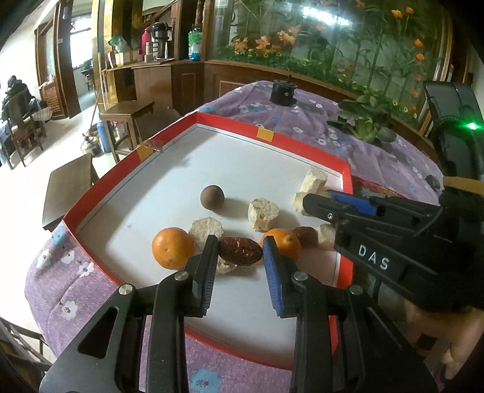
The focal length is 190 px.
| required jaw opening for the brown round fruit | 25 mm |
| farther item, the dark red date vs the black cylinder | The black cylinder |
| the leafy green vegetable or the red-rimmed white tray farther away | The leafy green vegetable |
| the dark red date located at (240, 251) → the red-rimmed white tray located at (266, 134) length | 206 mm |
